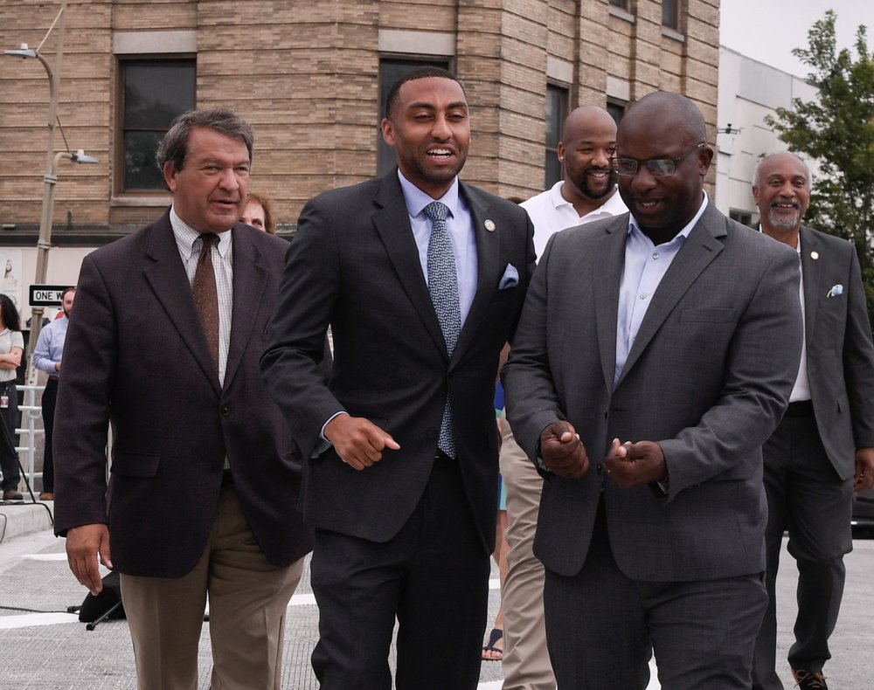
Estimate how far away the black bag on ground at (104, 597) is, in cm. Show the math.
Edges: (110, 570), (110, 620)
Real size ≈ 28.7 cm
Size in the image = 620 − 570 = 50 px
Focal length ≈ 1420 px
Depth = focal length × real size ÷ size in the image = 1420 × 28.7 ÷ 50 = 815.1 cm
